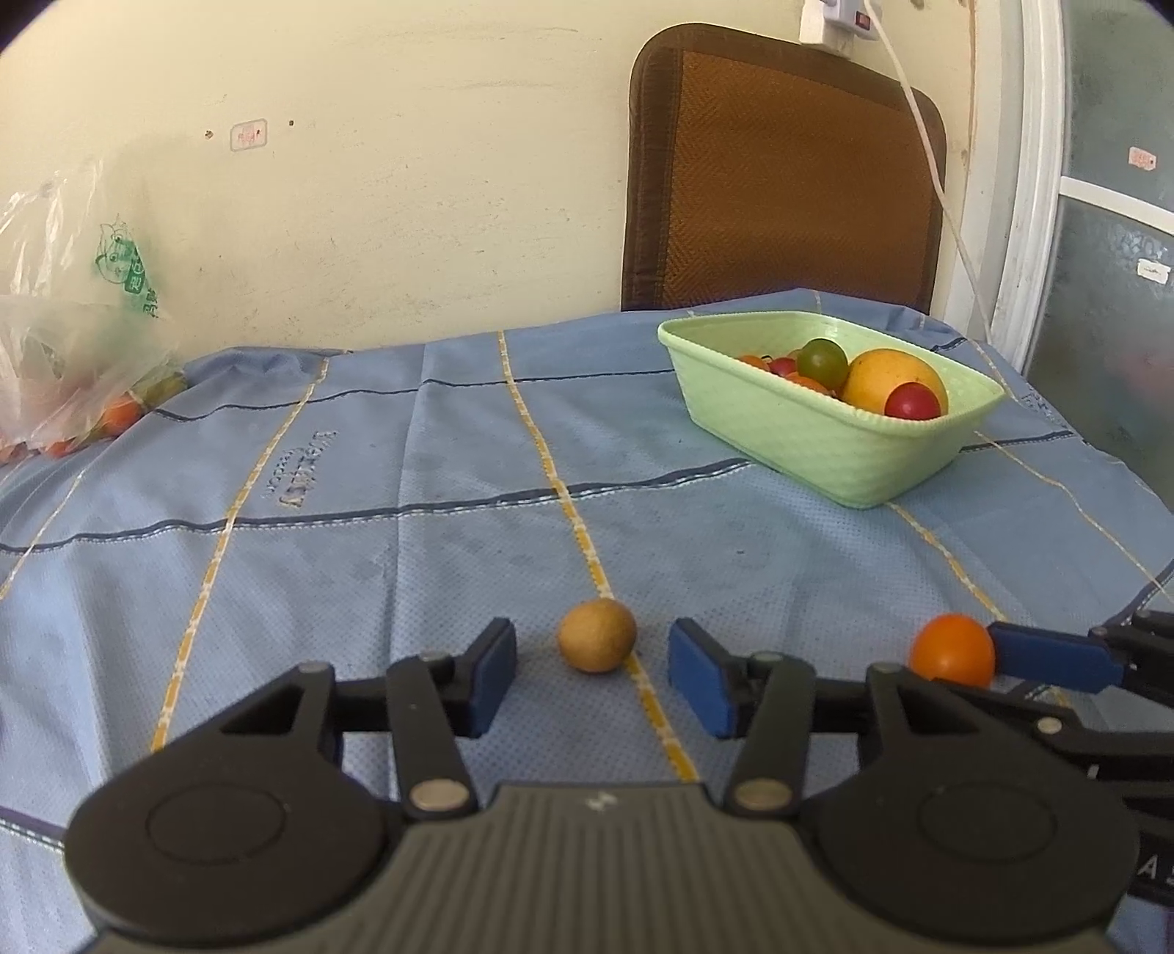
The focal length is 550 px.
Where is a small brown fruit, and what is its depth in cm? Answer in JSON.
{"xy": [596, 634], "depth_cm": 15.2}
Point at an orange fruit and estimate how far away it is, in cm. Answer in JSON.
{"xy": [952, 647], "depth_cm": 14.0}
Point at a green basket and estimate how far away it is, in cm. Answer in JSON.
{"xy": [862, 459], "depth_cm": 21.6}
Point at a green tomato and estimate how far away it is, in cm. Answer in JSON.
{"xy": [821, 359], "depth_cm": 25.7}
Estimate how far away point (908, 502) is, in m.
0.244
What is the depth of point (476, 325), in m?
0.453
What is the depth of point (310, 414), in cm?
32.1
